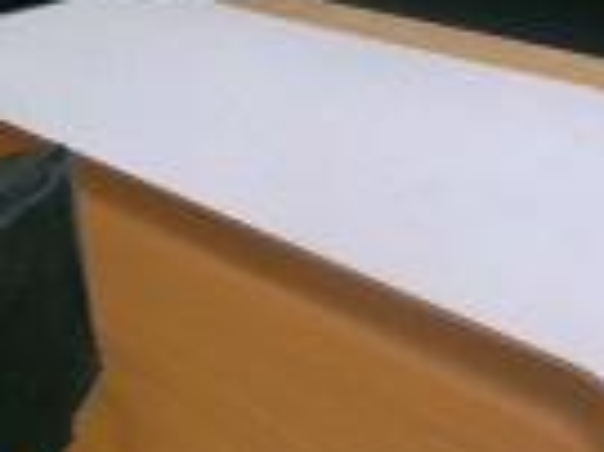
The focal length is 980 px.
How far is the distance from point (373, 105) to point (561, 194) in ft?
0.43

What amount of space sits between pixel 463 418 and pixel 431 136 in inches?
7.84

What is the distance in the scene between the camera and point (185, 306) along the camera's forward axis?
311 millimetres

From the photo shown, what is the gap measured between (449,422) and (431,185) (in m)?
0.15

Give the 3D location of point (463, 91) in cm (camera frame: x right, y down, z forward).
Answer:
(8.1, -6.7, 47.4)

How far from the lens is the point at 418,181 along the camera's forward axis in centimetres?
38.5

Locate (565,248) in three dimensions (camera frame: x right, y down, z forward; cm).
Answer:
(9.0, 0.8, 32.5)

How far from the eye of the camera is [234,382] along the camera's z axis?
272 mm

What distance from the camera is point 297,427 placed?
252 mm

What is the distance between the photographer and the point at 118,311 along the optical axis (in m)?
0.31

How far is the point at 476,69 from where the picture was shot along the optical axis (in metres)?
0.50

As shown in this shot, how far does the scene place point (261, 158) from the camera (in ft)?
1.37

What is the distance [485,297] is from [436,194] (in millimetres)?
78

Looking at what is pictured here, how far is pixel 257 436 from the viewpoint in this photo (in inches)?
9.86

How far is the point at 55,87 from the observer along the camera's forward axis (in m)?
0.52

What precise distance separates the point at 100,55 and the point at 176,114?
118 millimetres

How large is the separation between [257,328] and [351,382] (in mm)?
40

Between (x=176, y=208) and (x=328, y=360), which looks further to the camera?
(x=176, y=208)

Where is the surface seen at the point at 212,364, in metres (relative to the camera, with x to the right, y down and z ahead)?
(-0.023, 0.038, 0.282)
